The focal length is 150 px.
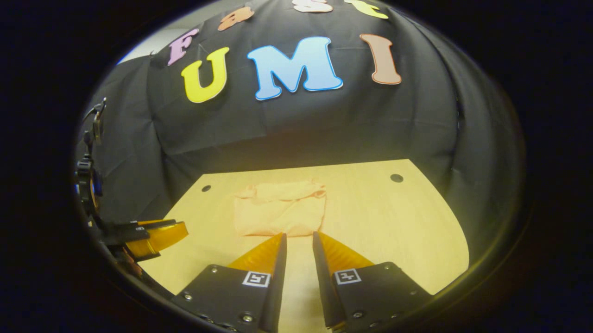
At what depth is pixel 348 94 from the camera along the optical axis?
48.6cm

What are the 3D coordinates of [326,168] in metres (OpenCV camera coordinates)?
(0.125, -0.010, 0.629)

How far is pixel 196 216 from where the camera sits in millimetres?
451

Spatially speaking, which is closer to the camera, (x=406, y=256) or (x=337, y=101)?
(x=406, y=256)

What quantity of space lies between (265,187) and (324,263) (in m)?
0.499

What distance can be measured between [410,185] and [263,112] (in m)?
0.662

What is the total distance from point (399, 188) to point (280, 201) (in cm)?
41.5

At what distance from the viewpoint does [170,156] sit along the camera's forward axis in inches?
30.47

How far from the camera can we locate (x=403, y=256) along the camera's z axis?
0.704ft

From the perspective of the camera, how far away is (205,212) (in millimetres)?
466

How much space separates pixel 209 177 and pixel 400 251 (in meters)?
0.895

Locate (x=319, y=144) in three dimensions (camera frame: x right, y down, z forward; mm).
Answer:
(93, -125, 611)

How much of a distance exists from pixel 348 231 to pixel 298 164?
1.381 ft

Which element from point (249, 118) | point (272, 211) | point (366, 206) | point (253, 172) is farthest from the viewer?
point (253, 172)

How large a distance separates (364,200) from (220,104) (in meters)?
0.744

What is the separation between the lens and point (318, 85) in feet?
1.588

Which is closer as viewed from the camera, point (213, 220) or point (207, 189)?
point (213, 220)

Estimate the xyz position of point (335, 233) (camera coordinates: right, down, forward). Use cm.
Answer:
(9.6, 18.2, 33.4)

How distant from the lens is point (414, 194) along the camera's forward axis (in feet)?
1.239

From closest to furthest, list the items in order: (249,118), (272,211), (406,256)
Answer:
(406,256) < (272,211) < (249,118)

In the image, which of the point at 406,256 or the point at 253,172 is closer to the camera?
the point at 406,256

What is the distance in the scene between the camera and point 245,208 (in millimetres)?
442

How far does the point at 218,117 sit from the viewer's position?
0.601 m
